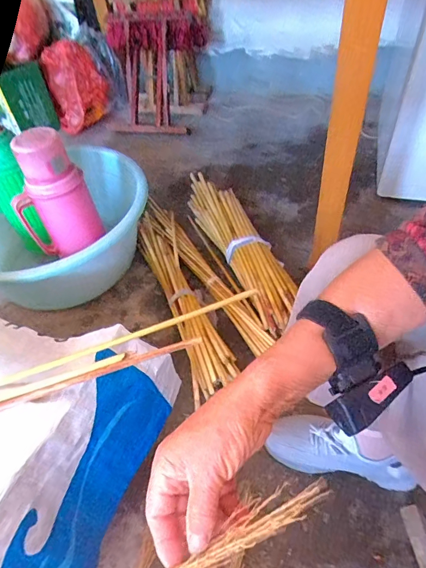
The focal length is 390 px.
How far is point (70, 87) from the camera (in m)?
1.34
